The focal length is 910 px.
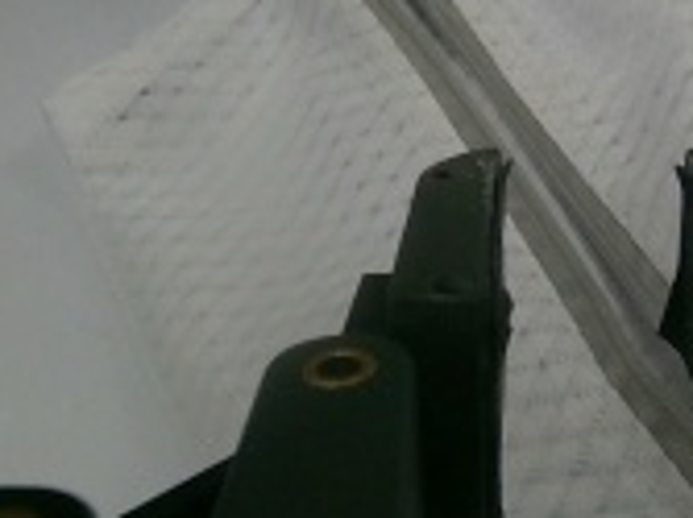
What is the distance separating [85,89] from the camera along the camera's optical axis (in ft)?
0.775

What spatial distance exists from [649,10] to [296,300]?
9.3 centimetres

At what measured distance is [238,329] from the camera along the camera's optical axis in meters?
0.194

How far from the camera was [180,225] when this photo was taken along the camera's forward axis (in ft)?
0.692

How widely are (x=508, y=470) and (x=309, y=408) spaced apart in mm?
92

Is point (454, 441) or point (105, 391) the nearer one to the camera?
point (454, 441)

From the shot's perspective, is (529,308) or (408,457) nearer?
(408,457)

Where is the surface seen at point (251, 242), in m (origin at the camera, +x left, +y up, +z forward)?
(0.019, 0.004, 0.200)

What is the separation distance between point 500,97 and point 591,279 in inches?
1.85

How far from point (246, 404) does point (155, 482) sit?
0.023m

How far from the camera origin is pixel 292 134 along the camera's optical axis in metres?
0.205

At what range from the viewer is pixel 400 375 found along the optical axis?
0.071m

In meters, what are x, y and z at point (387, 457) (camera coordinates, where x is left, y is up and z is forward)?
(-0.003, -0.013, 0.063)

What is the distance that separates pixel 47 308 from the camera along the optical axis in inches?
8.65

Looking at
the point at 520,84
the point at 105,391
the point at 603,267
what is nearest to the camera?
the point at 603,267

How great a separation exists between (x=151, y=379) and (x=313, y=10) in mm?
89

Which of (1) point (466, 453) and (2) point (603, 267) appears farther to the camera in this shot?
(2) point (603, 267)

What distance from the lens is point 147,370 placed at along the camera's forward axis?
0.660 ft

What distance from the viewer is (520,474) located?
151 mm

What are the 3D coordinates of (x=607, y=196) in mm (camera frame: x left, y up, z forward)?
(-49, 11, 164)

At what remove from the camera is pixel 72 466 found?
201 mm

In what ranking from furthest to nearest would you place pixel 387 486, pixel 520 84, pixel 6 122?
1. pixel 6 122
2. pixel 520 84
3. pixel 387 486
